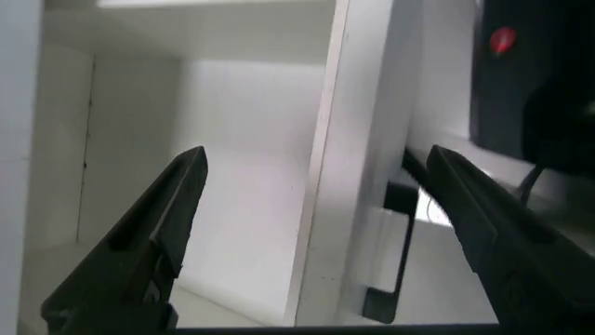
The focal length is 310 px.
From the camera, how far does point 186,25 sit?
0.243 metres

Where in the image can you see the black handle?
(401, 198)

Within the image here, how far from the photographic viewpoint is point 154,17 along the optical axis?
0.232 meters
